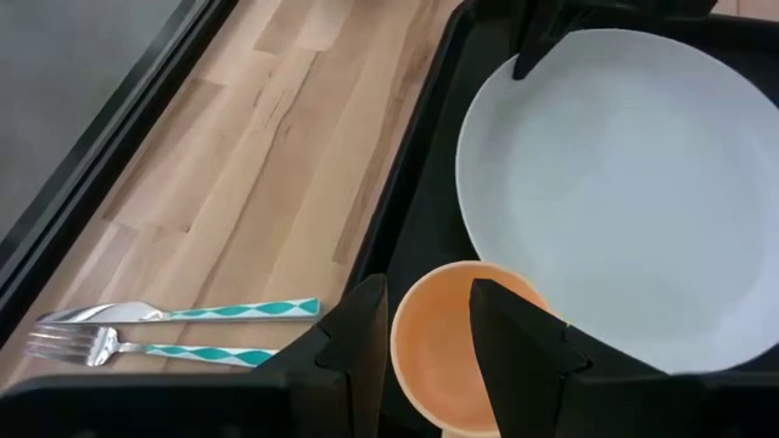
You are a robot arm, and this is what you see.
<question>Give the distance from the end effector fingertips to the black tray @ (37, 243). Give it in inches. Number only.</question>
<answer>14.9</answer>
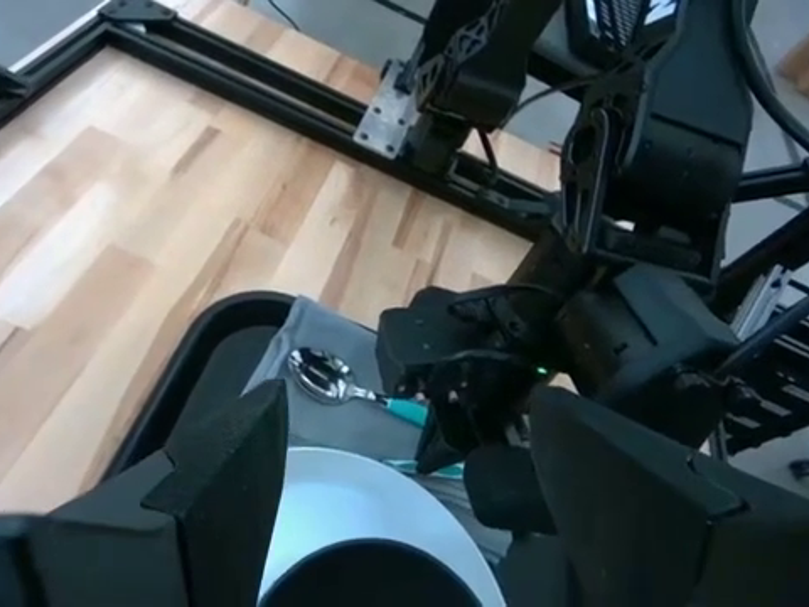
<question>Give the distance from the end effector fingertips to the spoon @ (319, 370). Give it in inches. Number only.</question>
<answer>12.6</answer>
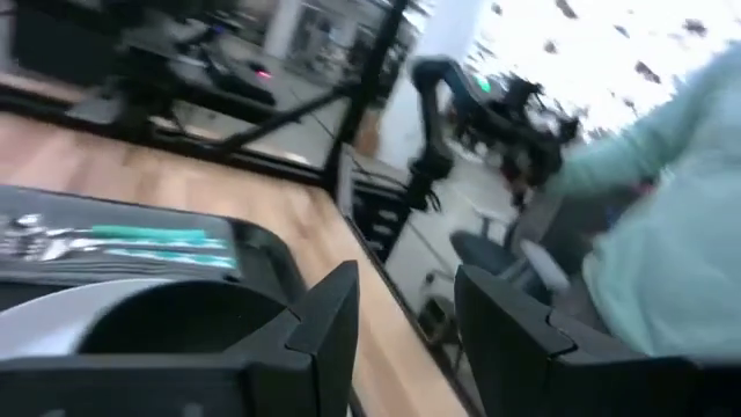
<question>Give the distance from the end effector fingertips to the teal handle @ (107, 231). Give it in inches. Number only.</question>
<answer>14.4</answer>
